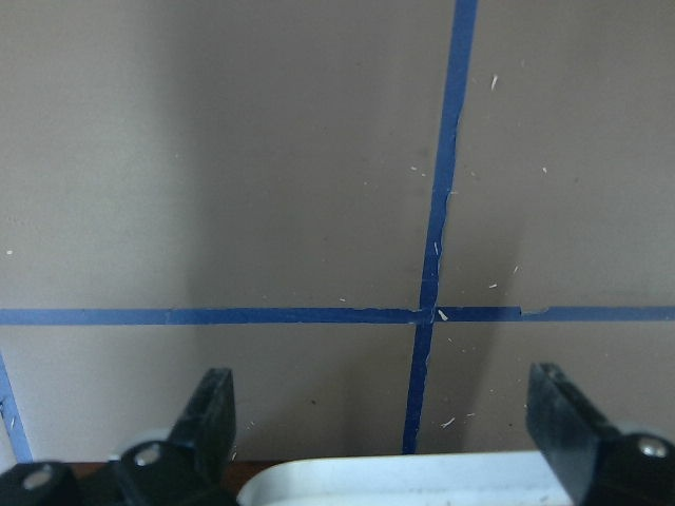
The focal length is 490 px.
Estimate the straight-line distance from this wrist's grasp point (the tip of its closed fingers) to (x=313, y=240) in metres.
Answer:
0.11

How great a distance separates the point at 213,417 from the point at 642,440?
0.10 meters

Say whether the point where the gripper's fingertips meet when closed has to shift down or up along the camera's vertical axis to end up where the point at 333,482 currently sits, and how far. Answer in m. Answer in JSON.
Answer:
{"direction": "down", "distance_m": 0.060}

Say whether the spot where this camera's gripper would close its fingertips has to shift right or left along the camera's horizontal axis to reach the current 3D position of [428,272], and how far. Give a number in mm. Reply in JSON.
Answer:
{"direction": "right", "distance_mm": 33}

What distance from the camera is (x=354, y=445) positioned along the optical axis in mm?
313

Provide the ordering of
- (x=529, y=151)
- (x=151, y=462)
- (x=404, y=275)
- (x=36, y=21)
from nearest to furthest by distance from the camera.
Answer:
1. (x=151, y=462)
2. (x=36, y=21)
3. (x=529, y=151)
4. (x=404, y=275)

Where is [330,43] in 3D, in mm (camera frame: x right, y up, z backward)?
(-7, 92, -217)

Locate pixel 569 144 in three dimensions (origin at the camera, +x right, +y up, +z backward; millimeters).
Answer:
(110, 52, -242)

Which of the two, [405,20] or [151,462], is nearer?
[151,462]

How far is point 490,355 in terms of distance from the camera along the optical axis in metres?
0.29

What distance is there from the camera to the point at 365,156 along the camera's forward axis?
23.8cm

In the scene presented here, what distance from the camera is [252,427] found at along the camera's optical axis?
0.30 meters

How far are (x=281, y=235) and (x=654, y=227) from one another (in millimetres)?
199

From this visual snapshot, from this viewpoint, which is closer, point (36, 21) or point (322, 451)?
point (36, 21)

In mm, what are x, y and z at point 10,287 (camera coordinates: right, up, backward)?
(-174, -18, -254)

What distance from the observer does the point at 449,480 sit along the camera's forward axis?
0.662 feet

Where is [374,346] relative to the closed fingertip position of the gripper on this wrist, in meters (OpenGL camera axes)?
(0.005, -0.016, -0.124)

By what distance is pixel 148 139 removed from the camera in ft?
0.75

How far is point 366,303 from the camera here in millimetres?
271

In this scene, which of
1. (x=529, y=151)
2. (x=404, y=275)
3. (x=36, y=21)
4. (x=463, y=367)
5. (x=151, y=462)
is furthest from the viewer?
(x=463, y=367)

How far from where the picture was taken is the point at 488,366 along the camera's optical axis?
0.29 metres

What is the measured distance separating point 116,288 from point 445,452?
225 mm

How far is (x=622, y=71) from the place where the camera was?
22.9 centimetres

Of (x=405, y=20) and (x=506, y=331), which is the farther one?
(x=506, y=331)

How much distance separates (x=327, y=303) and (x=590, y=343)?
0.16 metres

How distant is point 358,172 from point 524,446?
216 mm

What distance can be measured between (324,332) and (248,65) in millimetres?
144
